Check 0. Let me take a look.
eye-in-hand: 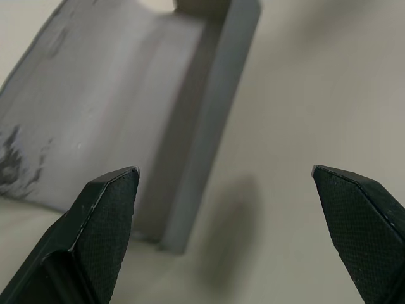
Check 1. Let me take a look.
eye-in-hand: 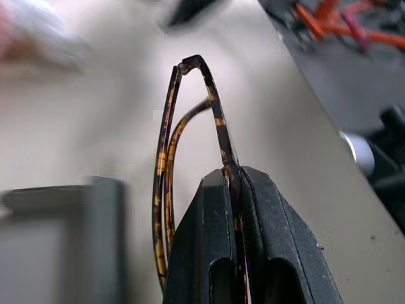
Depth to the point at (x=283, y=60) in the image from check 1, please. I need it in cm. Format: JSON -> {"answer_cm": 26.4}
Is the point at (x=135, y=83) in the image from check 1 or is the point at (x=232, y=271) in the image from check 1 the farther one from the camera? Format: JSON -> {"answer": "point at (x=135, y=83) in the image from check 1"}
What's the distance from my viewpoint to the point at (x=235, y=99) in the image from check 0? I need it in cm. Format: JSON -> {"answer_cm": 16.2}
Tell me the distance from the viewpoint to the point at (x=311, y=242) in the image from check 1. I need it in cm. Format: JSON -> {"answer_cm": 6.2}
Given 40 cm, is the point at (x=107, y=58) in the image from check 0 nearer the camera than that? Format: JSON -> {"answer": true}
